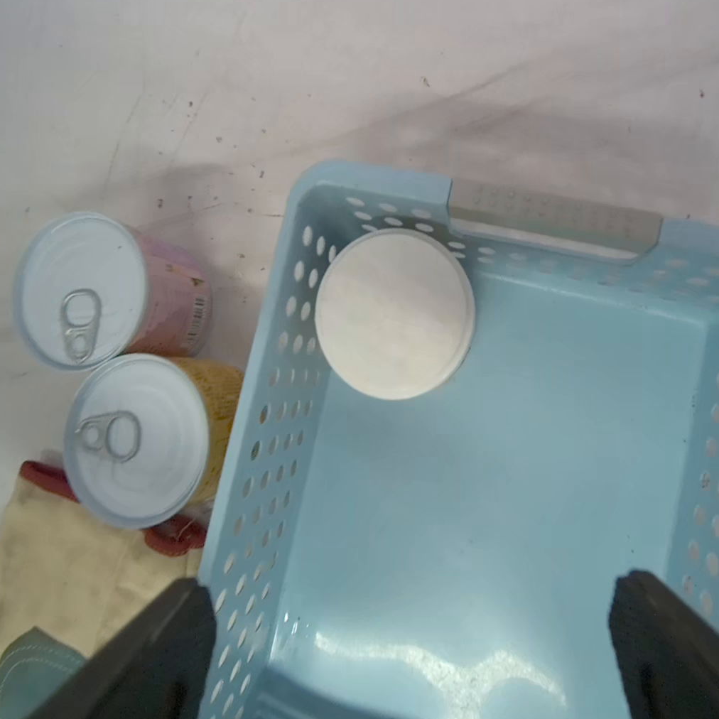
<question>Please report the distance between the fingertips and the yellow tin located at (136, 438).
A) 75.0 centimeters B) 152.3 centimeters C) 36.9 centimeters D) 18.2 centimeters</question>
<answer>D</answer>
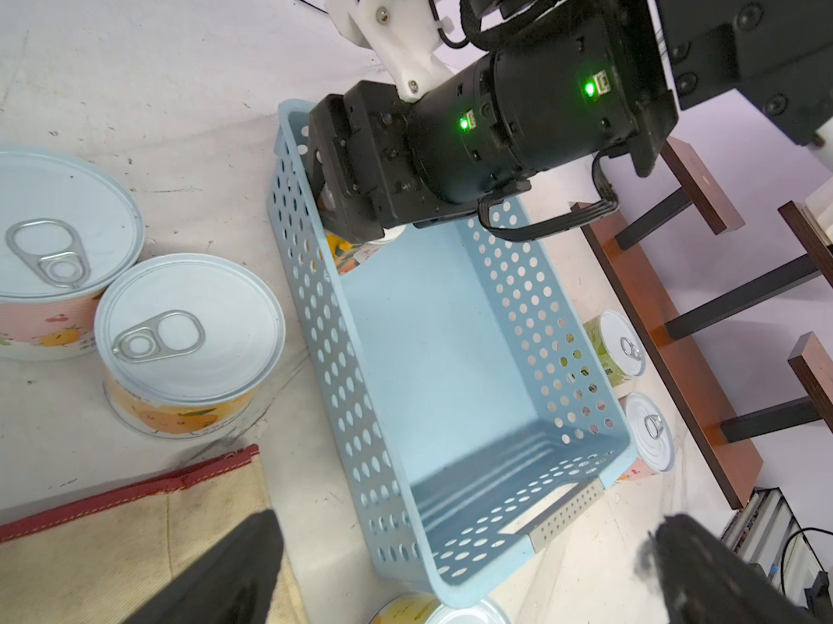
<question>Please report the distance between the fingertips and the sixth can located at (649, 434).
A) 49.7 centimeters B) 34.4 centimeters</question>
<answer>B</answer>
